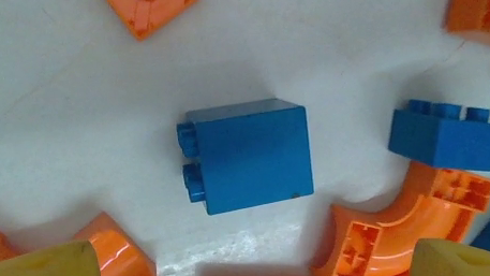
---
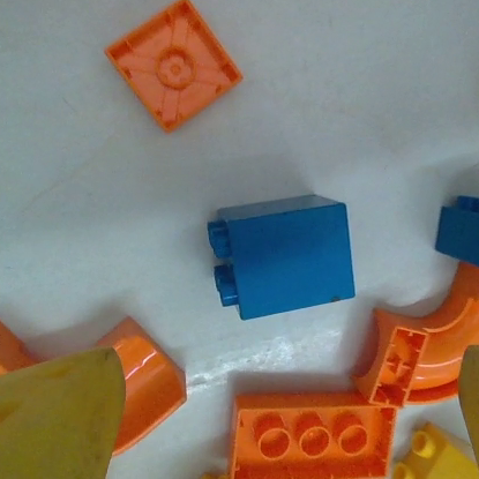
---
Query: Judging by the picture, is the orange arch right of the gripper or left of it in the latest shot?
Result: right
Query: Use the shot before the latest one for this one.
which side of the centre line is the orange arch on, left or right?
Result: right
